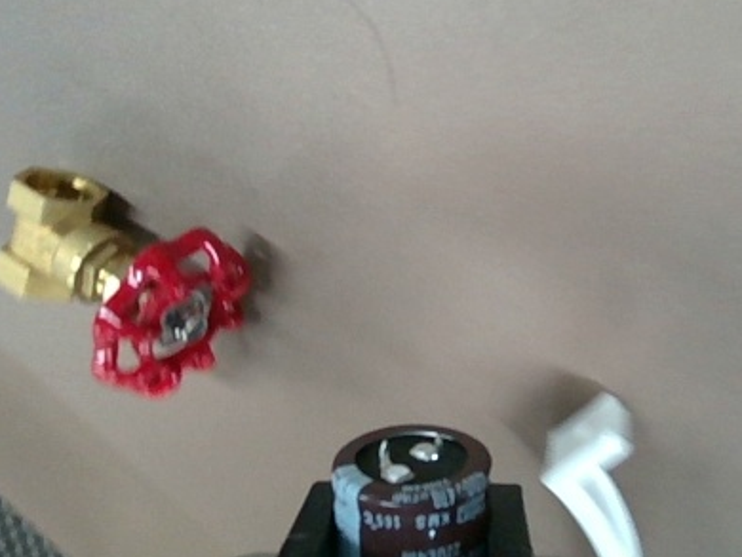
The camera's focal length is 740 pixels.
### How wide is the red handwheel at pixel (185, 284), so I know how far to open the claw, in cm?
Somewhere near 4.7 centimetres.

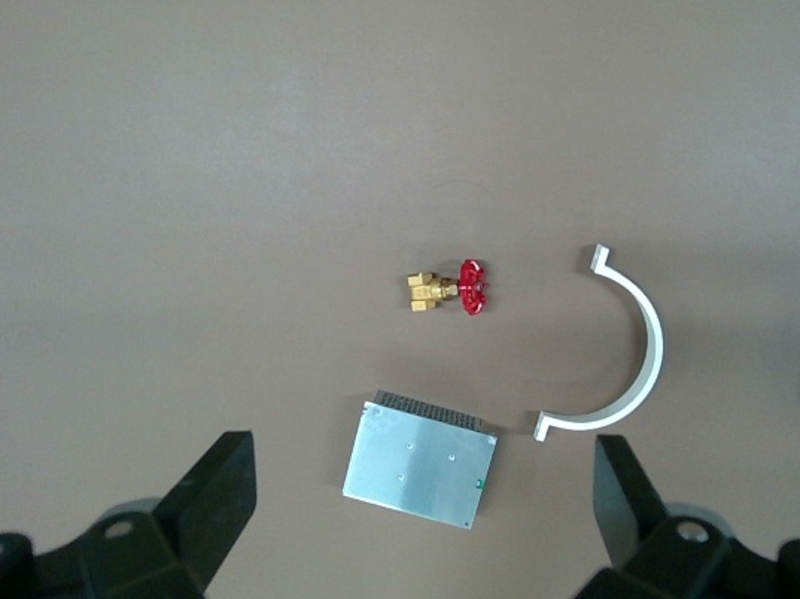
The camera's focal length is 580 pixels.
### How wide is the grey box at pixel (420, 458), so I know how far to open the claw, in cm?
Somewhere near 13.1 centimetres.

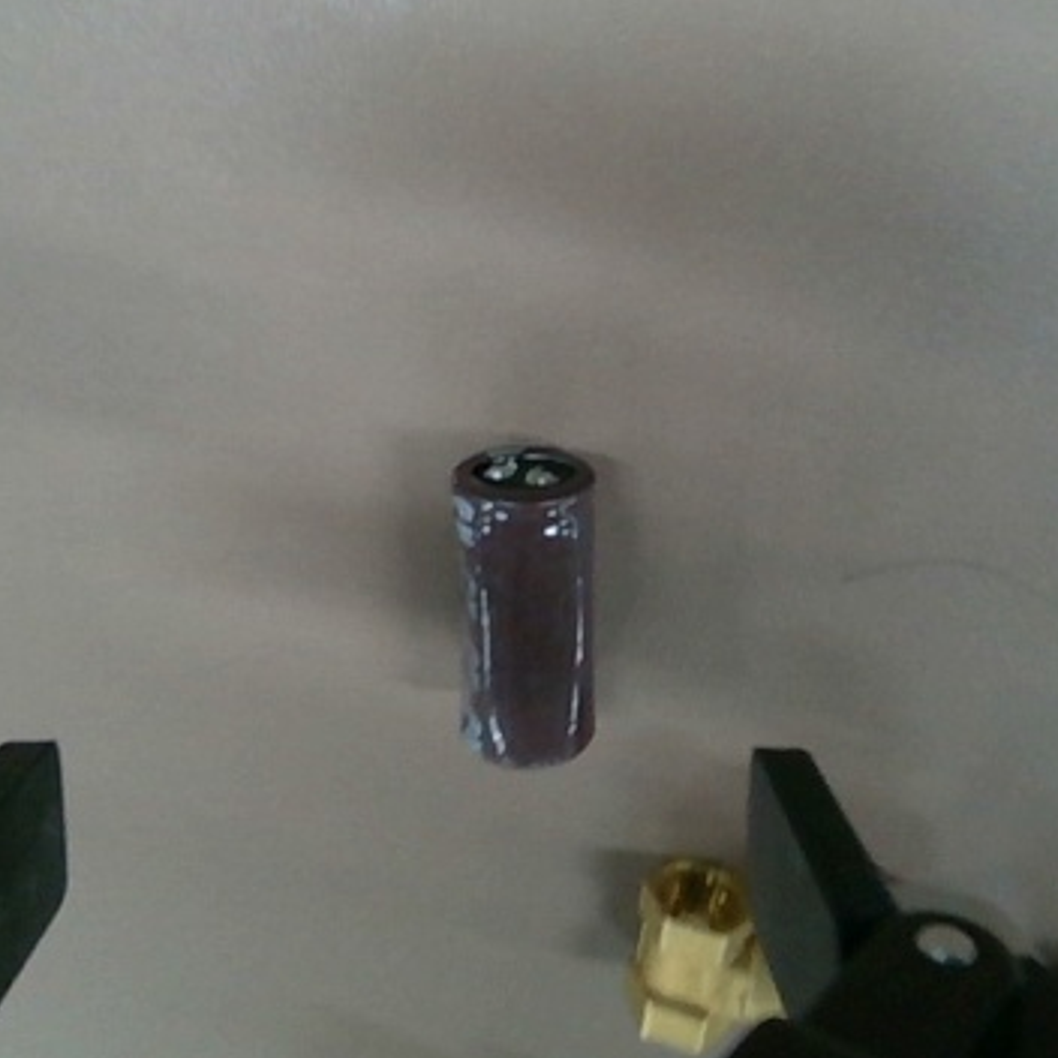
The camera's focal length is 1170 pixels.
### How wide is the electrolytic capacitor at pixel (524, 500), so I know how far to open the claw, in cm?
Somewhere near 2.5 centimetres.

